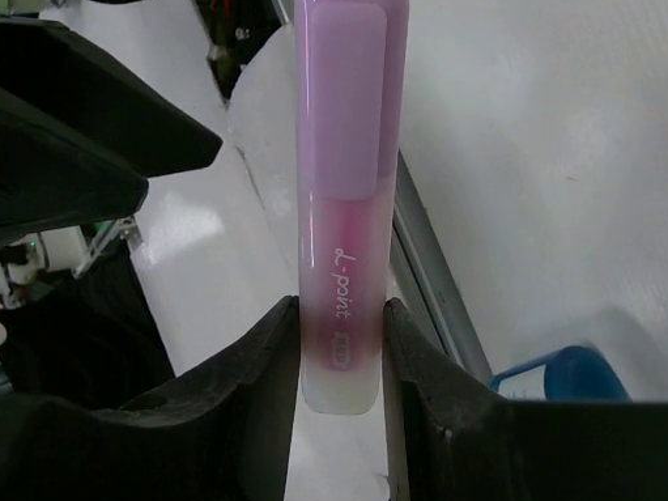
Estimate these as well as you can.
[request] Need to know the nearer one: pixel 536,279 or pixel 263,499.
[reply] pixel 263,499
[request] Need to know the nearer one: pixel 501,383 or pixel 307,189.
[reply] pixel 307,189
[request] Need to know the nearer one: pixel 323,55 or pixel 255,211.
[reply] pixel 323,55
